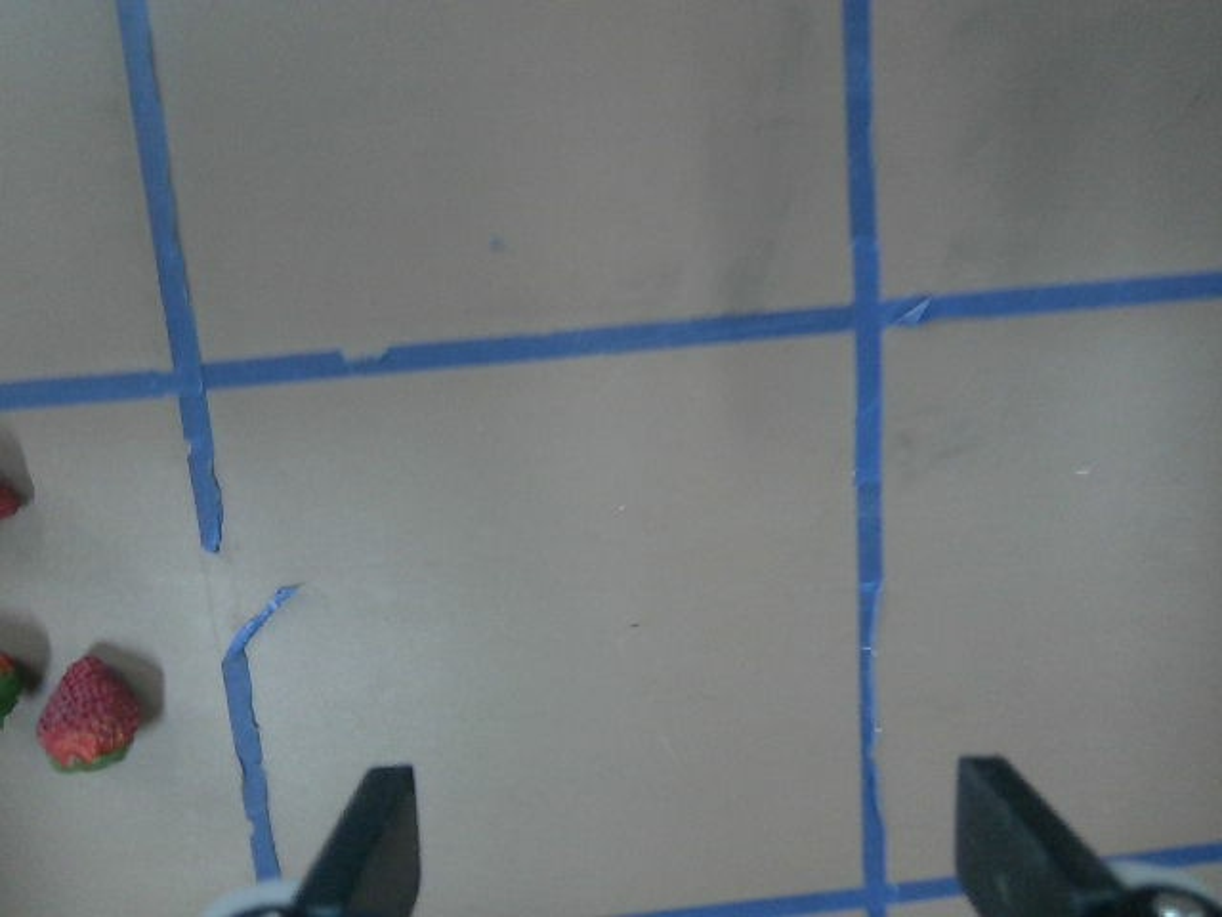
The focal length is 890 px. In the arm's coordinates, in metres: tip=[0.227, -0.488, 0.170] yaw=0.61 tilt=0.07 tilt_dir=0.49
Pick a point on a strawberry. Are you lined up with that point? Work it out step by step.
Strawberry: pixel (90, 717)
Going straight down, the gripper lands at: (619, 563)
Error right in the picture ≈ -0.187 m
Error up in the picture ≈ -0.042 m
Picture right, in the arm's axes = (cos(yaw), sin(yaw)) = (cos(0.61), sin(0.61)) = (0.820, 0.573)
Picture up, in the arm's axes = (-sin(yaw), cos(yaw)) = (-0.573, 0.820)
Move = error right * picture right + error up * picture up = -0.187 * (0.820, 0.573) + (-0.042) * (-0.573, 0.820) = (-0.129, -0.142) m
New position = tip + move = (0.227, -0.488) + (-0.129, -0.142) = (0.098, -0.630) m
Distance to move = sqrt((-0.129)^2 + (-0.142)^2) = 0.192 m
Lined up (within 0.02 m)? 0.192 >= 0.02, so no
